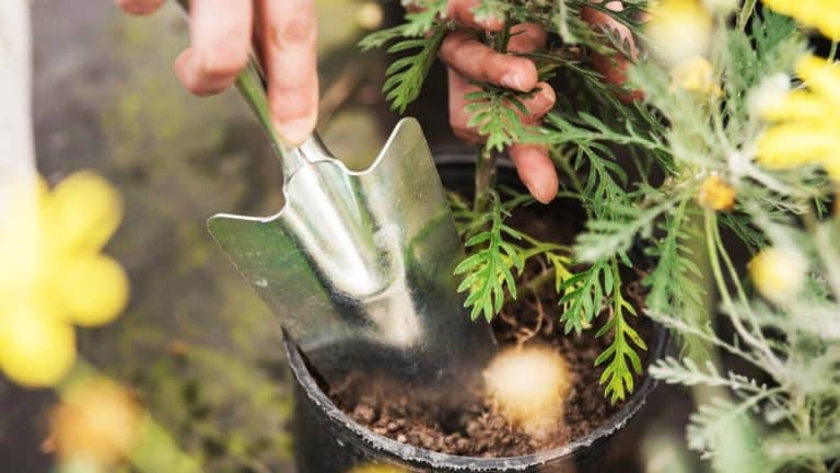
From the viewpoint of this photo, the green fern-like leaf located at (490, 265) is twenty-three inches away.
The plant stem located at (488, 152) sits twenty-four inches from the camera.
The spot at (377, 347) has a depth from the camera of twenty-five inches.
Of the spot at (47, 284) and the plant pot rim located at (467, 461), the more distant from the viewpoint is the spot at (47, 284).
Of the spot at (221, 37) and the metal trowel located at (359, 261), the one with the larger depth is the metal trowel located at (359, 261).
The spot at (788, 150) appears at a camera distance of nineteen inches.
